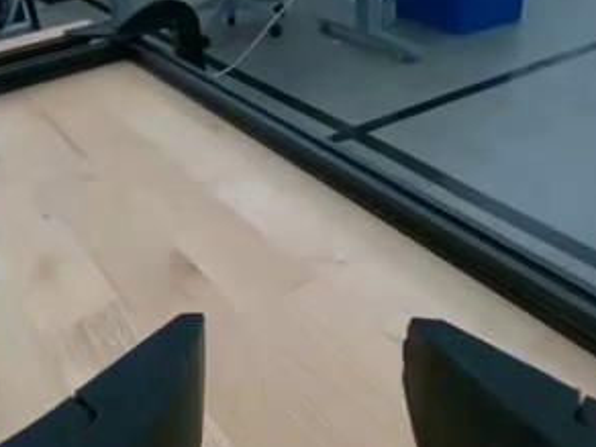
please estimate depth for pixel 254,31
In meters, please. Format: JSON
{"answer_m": 3.61}
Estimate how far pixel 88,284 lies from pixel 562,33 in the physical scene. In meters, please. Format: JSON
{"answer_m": 3.37}
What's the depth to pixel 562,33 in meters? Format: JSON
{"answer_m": 3.30}
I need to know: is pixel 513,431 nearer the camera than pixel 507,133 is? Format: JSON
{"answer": true}
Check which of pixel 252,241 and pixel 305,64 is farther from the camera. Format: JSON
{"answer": "pixel 305,64"}
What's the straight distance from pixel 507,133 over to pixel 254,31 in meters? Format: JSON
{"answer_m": 1.68}
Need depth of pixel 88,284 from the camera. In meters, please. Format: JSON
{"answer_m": 0.37}
